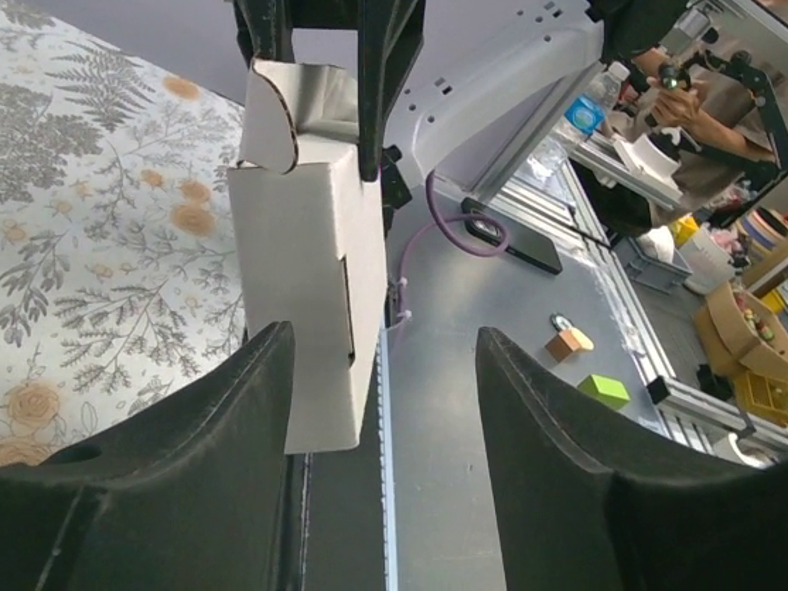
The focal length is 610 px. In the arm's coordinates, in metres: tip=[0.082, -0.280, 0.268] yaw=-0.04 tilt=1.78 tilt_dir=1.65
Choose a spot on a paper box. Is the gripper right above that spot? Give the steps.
Paper box: at (303, 202)
Where the gripper would land: (328, 410)
Gap right in the image ≈ -0.031 m
Gap up in the image ≈ 0.019 m
Image right, in the arm's axes = (cos(yaw), sin(yaw)) = (cos(-0.04), sin(-0.04)) = (0.999, -0.040)
Image up, in the arm's axes = (-sin(yaw), cos(yaw)) = (0.040, 0.999)
Move = gap right · image right + gap up · image up = -0.031 · (0.999, -0.040) + 0.019 · (0.040, 0.999) = (-0.030, 0.020) m
New position = tip + move = (0.082, -0.280) + (-0.030, 0.020) = (0.052, -0.260) m
Length of the move = √((-0.030)² + 0.020²) = 0.036 m
Lined up (within 0.02 m)? 0.036 ≥ 0.02, so no
